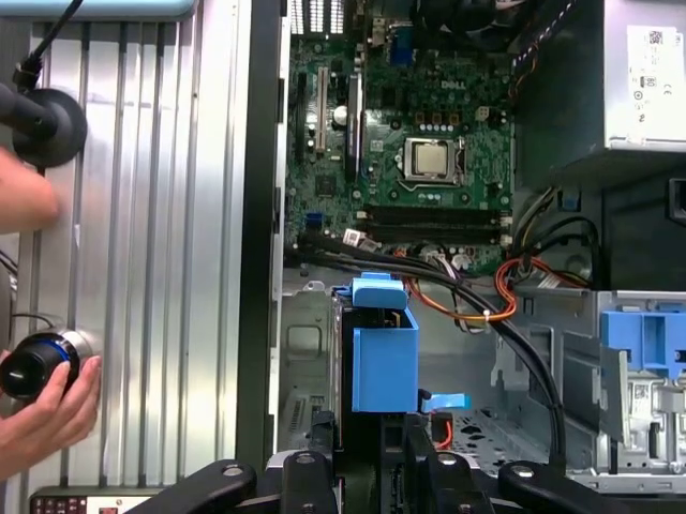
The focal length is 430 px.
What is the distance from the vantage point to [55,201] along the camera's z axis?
1.429 ft

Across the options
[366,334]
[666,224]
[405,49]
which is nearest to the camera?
[366,334]

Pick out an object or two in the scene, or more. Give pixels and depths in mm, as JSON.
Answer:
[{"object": "motherboard", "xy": [429, 161], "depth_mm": 439}]

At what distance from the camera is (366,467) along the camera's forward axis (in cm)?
13.2

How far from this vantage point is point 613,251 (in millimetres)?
438

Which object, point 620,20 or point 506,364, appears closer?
point 620,20

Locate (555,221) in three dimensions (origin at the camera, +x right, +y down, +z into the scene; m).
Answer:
(0.229, -0.045, 0.455)

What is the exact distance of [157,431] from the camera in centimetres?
44.1

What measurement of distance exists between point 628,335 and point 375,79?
1.089ft

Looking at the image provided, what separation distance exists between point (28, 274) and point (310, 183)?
1.014 ft

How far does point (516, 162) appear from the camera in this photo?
1.496 feet

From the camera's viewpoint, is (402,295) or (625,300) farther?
(625,300)

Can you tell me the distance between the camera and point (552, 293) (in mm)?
354

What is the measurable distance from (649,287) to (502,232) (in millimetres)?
138

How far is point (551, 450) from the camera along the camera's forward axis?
31.8cm

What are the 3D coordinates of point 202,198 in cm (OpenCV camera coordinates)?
(-15.0, -6.8, 45.0)

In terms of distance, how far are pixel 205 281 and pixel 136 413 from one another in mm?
156

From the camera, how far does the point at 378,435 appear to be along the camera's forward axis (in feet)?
0.43
